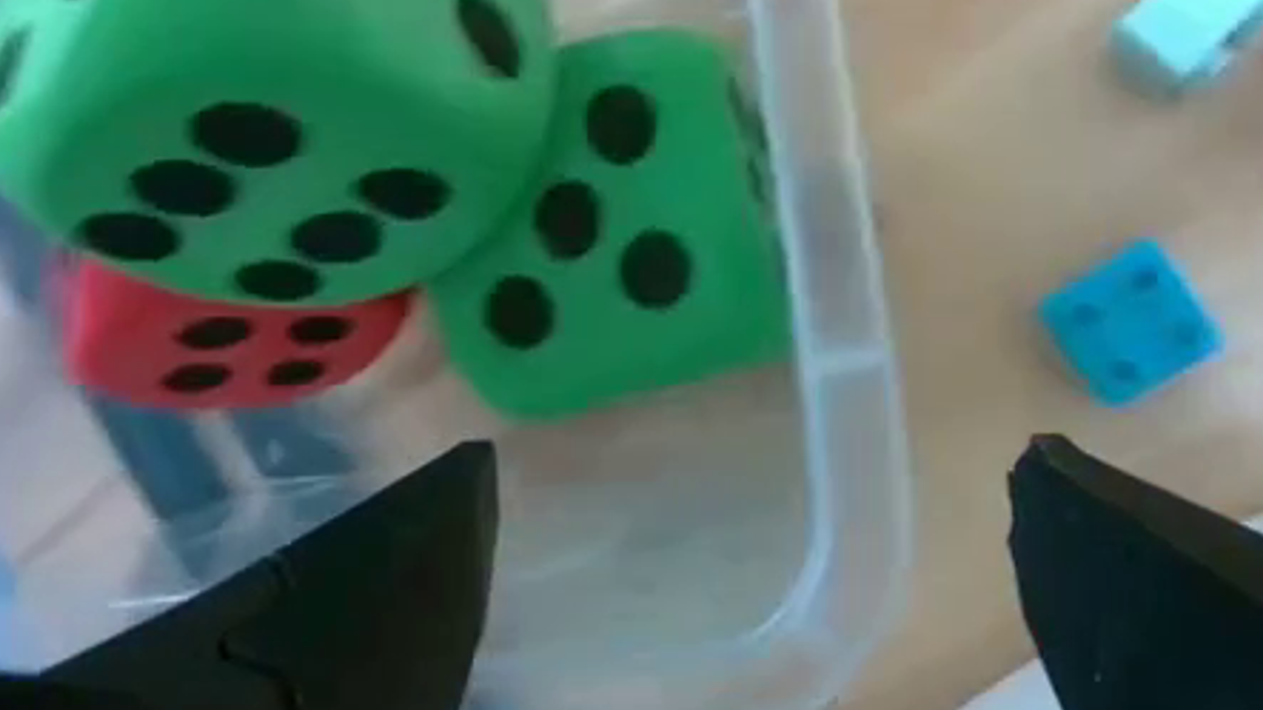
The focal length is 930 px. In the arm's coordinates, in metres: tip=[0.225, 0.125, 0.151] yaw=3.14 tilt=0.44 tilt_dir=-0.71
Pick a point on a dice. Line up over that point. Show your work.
Dice: pixel (286, 35)
Where the gripper would land: (898, 343)
Error right in the picture ≈ -0.071 m
Error up in the picture ≈ 0.058 m
Picture right, in the arm's axes = (cos(yaw), sin(yaw)) = (cos(3.14), sin(3.14)) = (-1.000, 0.002)
Picture up, in the arm's axes = (-sin(yaw), cos(yaw)) = (-0.002, -1.000)
Move = error right * picture right + error up * picture up = -0.071 * (-1.000, 0.002) + 0.058 * (-0.002, -1.000) = (0.071, -0.058) m
Goal = tip + move = (0.225, 0.125) + (0.071, -0.058) = (0.296, 0.067) m
Distance to move = sqrt(0.071^2 + (-0.058)^2) = 0.092 m
Lined up before the move (within 0.02 m)? 0.092 >= 0.02, so no
